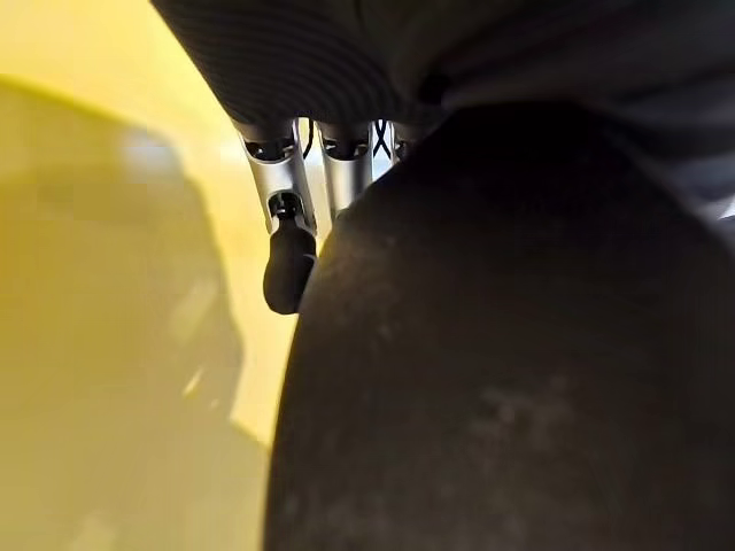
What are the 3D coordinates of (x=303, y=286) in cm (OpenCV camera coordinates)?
(-2.4, -0.3, 11.8)

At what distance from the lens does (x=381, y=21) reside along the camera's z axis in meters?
0.050

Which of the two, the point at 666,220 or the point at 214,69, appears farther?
the point at 214,69

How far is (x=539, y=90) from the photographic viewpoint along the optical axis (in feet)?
0.169

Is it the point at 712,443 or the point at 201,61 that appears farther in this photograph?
the point at 201,61

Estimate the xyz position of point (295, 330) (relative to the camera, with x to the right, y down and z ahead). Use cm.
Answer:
(-1.4, 0.6, 6.2)

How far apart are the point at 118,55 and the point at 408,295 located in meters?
0.178

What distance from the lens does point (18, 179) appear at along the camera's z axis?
0.126 meters

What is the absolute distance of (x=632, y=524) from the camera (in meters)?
0.033

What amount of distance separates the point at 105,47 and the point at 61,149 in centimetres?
4.7

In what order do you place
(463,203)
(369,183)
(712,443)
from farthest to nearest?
(369,183) → (463,203) → (712,443)

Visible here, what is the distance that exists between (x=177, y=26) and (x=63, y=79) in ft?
0.382

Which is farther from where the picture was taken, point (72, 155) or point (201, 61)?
point (72, 155)

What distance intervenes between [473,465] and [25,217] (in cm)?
16.9

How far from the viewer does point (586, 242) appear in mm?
47

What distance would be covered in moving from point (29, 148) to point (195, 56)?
0.109m

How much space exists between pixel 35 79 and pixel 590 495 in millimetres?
197

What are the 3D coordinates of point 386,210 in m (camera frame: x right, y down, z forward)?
(0.002, -0.015, 0.061)

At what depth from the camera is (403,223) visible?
59 mm

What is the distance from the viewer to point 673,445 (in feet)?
0.117

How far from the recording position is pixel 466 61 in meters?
0.051

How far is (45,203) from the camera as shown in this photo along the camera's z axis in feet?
0.437

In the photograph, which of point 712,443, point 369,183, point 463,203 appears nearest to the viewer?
point 712,443
